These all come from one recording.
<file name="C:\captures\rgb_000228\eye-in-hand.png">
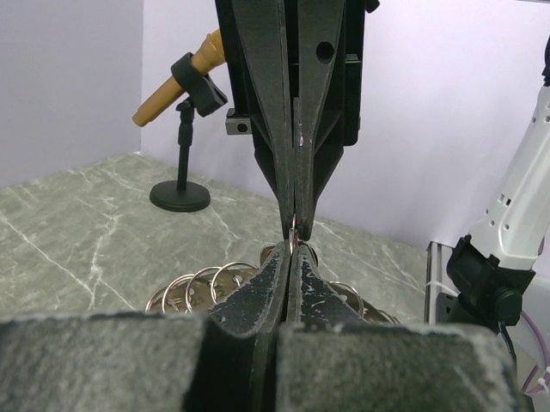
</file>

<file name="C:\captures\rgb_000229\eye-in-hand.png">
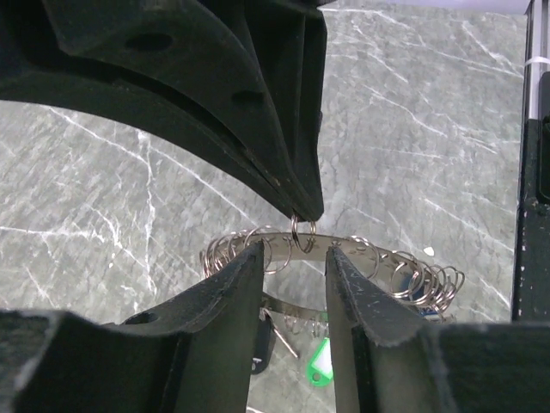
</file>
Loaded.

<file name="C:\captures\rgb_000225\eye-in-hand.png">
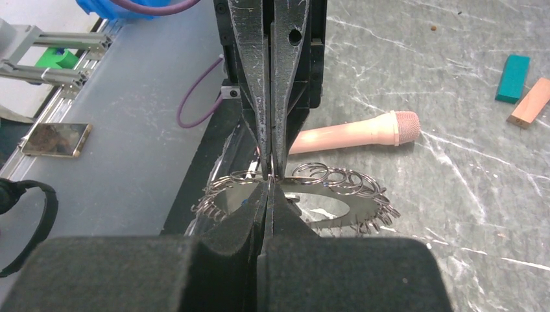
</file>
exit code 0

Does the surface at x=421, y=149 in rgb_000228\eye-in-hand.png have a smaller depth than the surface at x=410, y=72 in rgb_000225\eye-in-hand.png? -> No
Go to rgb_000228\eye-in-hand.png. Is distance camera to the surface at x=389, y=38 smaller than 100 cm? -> Yes
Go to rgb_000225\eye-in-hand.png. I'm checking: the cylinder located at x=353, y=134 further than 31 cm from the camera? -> Yes
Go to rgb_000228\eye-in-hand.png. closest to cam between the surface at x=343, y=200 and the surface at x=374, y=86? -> The surface at x=374, y=86
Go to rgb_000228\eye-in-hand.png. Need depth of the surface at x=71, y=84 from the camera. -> 71.1 cm
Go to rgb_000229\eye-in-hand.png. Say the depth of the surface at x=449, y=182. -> 36.7 cm
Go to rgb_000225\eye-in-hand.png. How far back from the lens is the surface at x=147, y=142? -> 53.4 cm
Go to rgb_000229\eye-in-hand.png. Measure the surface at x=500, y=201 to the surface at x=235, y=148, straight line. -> 32.8 cm
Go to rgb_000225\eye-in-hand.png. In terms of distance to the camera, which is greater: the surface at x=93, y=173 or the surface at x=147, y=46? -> The surface at x=147, y=46
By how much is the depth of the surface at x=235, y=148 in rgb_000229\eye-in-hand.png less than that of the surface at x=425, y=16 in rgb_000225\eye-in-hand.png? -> 38.1 cm
